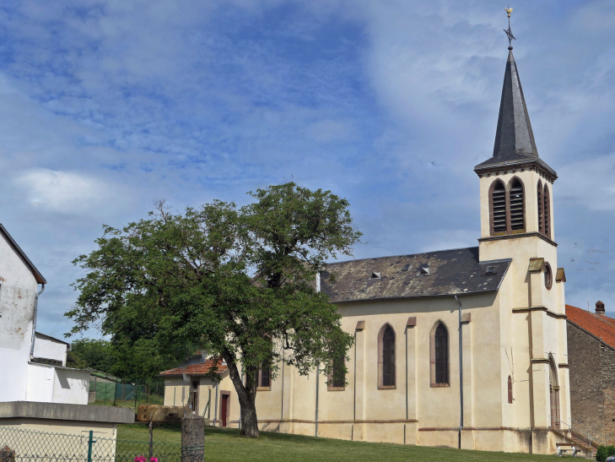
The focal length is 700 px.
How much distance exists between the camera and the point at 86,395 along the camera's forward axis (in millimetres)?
30599

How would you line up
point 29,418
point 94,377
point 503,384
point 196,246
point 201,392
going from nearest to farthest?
point 29,418 → point 196,246 → point 503,384 → point 201,392 → point 94,377

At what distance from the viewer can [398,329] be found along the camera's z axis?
135ft

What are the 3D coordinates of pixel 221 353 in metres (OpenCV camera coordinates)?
(-3.88, 5.52, 31.36)

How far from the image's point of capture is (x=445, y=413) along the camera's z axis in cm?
3831

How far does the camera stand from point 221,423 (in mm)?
44815

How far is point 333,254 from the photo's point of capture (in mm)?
33812

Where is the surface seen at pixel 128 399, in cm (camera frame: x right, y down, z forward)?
(-1349, 1272, 5241)

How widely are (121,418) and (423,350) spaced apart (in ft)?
103

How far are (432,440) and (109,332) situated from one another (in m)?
18.3

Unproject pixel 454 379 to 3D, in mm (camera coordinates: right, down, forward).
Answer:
(8124, 8219, 38464)

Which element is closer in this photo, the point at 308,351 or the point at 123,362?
the point at 308,351

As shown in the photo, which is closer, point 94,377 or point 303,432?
point 303,432

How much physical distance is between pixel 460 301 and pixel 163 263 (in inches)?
691

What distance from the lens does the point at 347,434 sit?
41.1 meters

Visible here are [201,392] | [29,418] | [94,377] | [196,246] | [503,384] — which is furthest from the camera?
[94,377]

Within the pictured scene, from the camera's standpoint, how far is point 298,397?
42.7 m

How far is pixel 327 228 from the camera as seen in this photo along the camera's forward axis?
33468 mm

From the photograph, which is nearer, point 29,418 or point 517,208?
point 29,418

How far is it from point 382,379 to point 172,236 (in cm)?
1668

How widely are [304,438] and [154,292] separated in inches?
424

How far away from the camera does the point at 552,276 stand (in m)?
41.6

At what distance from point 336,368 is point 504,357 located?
9950 mm
